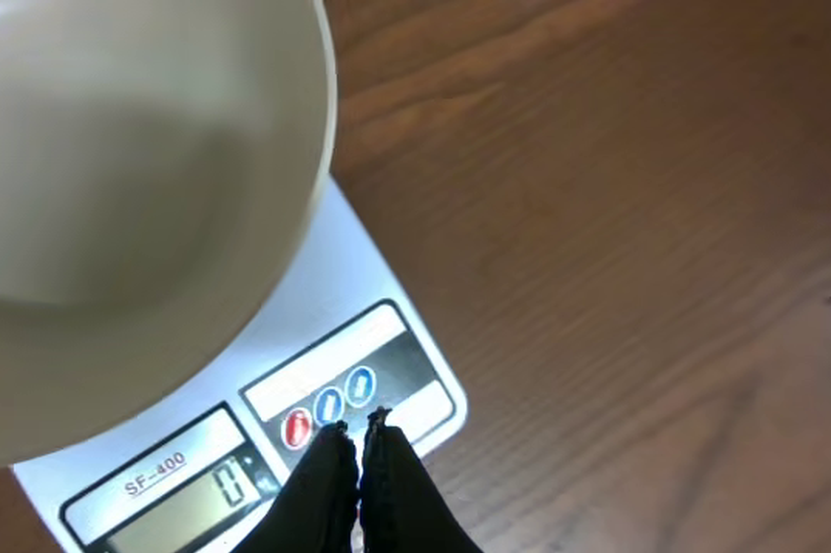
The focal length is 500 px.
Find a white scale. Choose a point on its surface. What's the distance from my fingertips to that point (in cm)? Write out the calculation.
Where the fingertips would meet: pixel (359, 456), depth ~ 9.5 cm
White scale: pixel (162, 488), depth ~ 17.9 cm
Forward = object depth - fingertip depth = 17.9 - 9.5 = 8.4 cm
Right of the fingertips ~ -7.2 cm
Down from the fingertips ~ 4.2 cm
Straight-line distance = sqrt(forward**2 + right**2 + down**2) = sqrt(8.4**2 + (-7.2)**2 + 4.2**2) = 11.8 cm
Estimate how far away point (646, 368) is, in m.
0.229
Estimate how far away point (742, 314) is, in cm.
23.8
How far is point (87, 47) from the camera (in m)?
0.174
